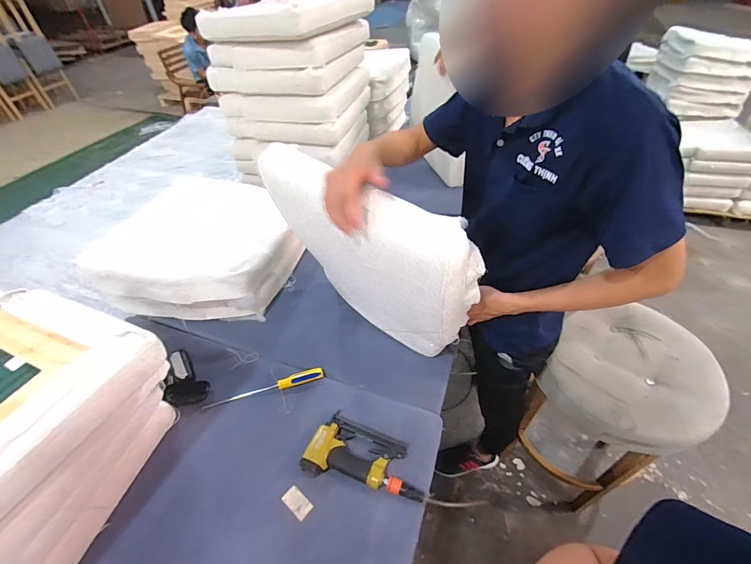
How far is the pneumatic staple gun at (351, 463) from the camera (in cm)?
74.6
